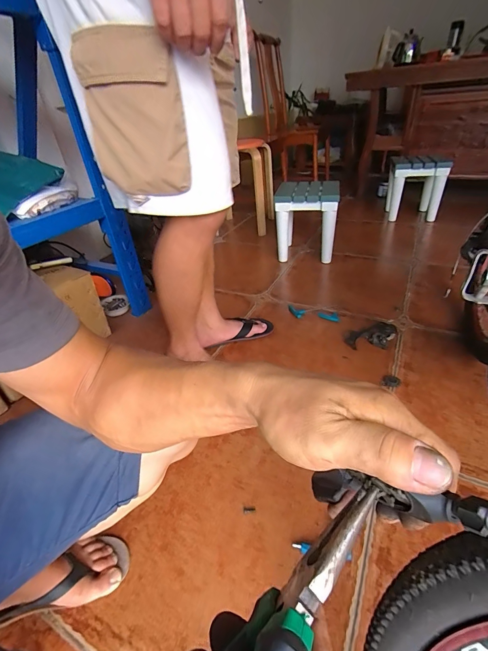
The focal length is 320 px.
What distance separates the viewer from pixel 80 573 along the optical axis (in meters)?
0.495

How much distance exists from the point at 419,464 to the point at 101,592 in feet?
1.878

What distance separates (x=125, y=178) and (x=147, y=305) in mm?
705

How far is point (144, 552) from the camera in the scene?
54.9 centimetres

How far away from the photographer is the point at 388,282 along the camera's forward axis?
125.0 cm

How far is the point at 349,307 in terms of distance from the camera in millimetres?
1101

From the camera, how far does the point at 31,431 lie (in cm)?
34.7

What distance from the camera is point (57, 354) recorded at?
0.858ft

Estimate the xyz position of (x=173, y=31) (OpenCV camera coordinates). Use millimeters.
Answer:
(-80, -336, 363)

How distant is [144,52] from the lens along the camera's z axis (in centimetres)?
39.3

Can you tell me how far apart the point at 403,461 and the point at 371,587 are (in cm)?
50.2

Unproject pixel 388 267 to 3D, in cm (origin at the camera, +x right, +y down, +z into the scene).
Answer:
(61.3, -24.7, 134.4)

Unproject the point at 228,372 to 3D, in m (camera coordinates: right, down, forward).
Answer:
(-0.011, 0.032, 0.220)

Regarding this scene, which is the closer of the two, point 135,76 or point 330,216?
point 135,76

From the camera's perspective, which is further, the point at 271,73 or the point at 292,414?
the point at 271,73

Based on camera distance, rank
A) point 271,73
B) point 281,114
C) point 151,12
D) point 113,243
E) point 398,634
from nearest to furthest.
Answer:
point 398,634, point 151,12, point 113,243, point 271,73, point 281,114

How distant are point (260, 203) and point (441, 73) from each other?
1.260 metres

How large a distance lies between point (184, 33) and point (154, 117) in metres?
0.101

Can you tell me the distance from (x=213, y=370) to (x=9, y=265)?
0.562ft

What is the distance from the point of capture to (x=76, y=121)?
0.818 m

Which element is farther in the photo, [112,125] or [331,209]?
[331,209]

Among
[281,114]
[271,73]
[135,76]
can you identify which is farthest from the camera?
[281,114]

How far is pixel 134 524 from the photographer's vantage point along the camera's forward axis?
0.585 meters
